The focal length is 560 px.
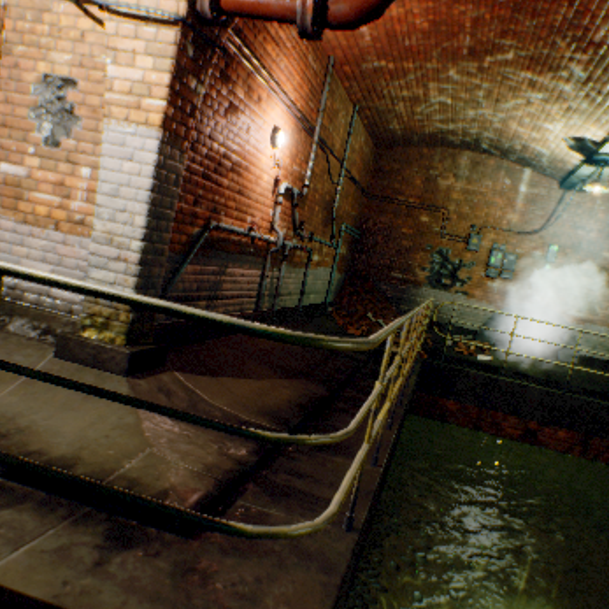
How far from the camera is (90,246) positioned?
4.46 metres

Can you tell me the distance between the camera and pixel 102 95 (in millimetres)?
4599

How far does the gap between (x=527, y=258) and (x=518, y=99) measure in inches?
193

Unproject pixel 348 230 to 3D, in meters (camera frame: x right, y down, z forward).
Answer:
(0.99, -1.57, 12.51)

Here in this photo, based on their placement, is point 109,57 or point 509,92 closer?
point 109,57

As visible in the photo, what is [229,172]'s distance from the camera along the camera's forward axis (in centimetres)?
606

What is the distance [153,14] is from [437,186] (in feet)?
34.3

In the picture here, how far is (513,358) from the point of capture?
1281 centimetres

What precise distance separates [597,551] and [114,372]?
10.9 metres

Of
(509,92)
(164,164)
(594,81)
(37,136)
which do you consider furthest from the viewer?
(509,92)

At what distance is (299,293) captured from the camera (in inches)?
392

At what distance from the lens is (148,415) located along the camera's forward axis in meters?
4.06

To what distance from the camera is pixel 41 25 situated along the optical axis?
4710 mm

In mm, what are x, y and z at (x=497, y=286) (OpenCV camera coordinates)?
(4649, -379, 13360)

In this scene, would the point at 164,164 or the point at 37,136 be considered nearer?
the point at 164,164

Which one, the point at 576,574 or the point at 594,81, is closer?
the point at 594,81

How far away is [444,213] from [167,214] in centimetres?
1017

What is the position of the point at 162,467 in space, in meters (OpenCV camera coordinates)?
(-0.88, 1.02, 3.44)

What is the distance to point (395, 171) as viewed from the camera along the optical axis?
13904mm

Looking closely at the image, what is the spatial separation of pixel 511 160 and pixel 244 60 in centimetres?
908

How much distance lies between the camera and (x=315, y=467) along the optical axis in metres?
4.31

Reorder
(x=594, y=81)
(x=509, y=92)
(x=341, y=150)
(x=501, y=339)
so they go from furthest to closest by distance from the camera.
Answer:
1. (x=501, y=339)
2. (x=341, y=150)
3. (x=509, y=92)
4. (x=594, y=81)

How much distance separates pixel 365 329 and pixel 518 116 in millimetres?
5110
